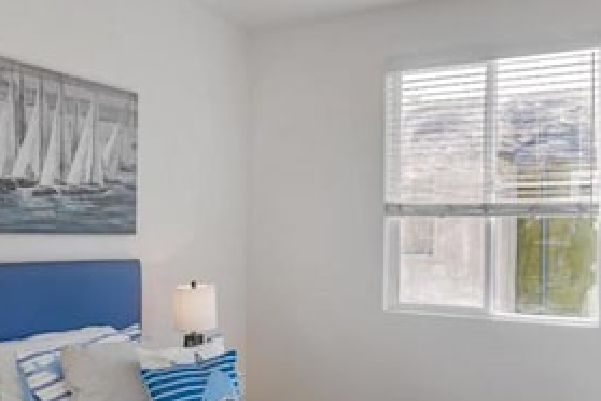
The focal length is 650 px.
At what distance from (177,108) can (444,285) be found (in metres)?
1.84

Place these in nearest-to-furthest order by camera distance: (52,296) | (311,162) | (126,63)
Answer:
(52,296), (126,63), (311,162)

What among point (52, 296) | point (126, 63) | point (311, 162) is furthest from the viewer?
point (311, 162)

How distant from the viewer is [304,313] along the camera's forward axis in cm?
405

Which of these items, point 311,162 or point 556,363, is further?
point 311,162

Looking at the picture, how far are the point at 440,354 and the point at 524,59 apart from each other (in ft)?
5.50

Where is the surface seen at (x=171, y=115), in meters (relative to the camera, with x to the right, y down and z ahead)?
(-0.73, -0.47, 3.76)

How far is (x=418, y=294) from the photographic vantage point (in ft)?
12.3

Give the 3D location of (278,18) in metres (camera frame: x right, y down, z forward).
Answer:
(-0.13, -1.12, 4.11)

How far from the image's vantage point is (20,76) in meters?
2.92

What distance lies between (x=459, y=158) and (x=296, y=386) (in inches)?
68.4

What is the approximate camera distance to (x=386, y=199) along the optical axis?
3.83 metres

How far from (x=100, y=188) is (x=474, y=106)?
2.05 m

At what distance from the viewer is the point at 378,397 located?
3744 mm

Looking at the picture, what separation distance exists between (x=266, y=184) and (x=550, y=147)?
1.79 metres

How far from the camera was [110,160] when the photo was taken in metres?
3.33

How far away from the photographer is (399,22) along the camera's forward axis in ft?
12.6

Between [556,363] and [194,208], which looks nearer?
[556,363]

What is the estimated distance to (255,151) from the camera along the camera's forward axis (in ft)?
14.2

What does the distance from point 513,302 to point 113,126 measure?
7.55 ft

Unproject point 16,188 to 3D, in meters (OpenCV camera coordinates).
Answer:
(-1.23, -0.04, 2.89)

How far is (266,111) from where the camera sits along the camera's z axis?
430 cm

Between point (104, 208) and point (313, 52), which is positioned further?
point (313, 52)
